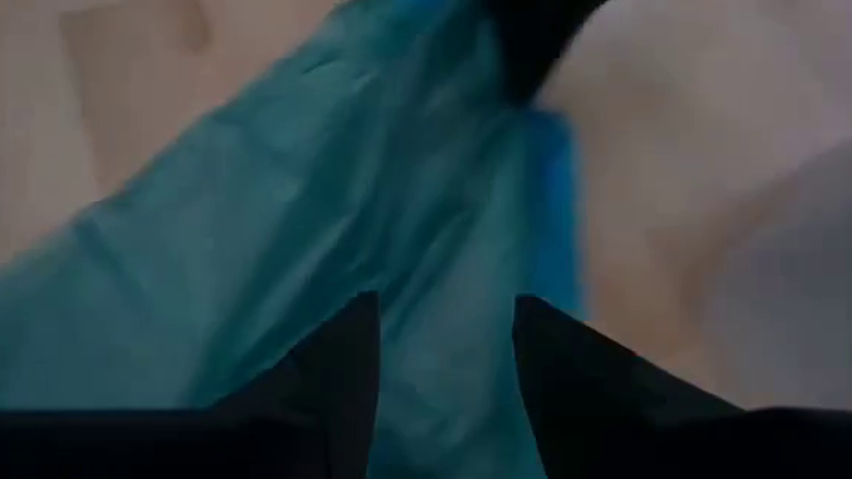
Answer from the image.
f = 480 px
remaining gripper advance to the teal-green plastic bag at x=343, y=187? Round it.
18 cm
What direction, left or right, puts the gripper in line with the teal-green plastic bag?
left
